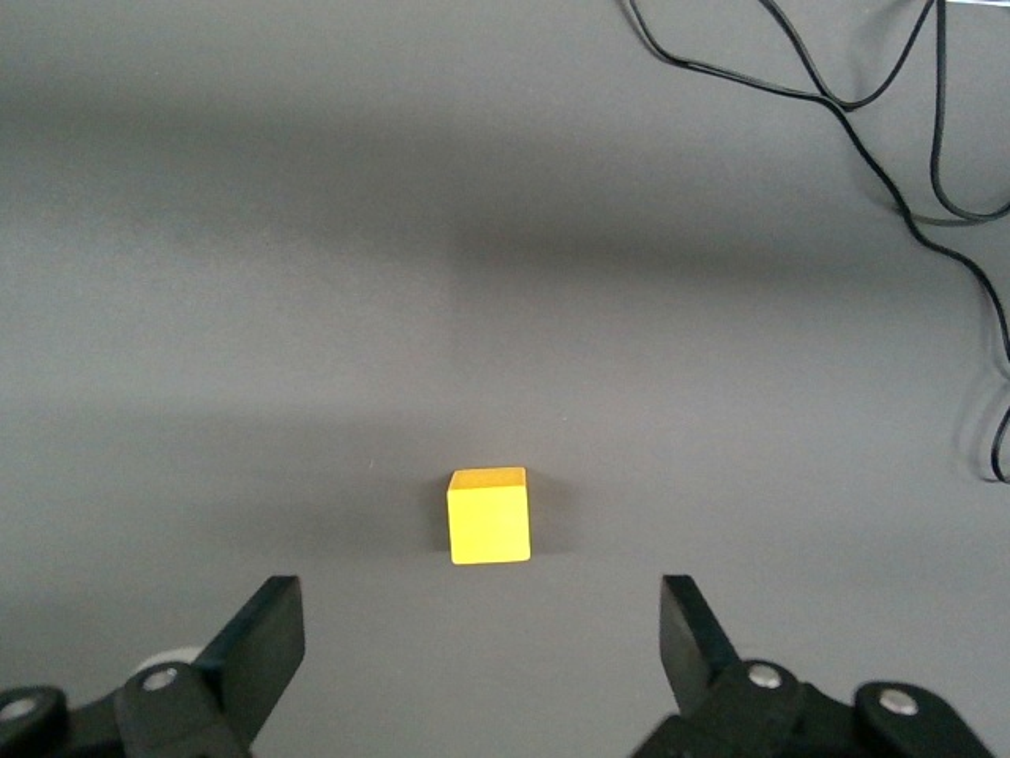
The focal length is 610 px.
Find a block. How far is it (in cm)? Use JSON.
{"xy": [488, 515], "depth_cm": 38.6}
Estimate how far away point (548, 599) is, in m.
0.444
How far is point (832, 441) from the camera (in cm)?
43.1
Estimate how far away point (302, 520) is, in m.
0.438
